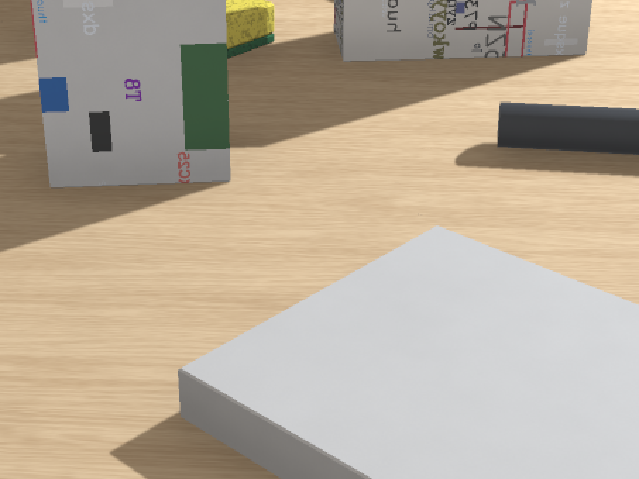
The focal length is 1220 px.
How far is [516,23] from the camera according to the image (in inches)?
31.34

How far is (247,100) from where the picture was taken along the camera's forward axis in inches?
29.08

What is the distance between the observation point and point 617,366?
451 mm

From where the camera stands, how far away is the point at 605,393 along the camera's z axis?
436mm

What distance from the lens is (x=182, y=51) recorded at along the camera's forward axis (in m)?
0.602

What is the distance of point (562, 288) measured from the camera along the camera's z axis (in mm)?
501

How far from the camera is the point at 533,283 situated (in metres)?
0.503

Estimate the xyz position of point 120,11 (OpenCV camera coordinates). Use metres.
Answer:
(-0.096, -0.110, 0.589)

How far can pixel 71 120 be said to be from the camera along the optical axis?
61.3 centimetres

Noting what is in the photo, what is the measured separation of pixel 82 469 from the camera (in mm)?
430
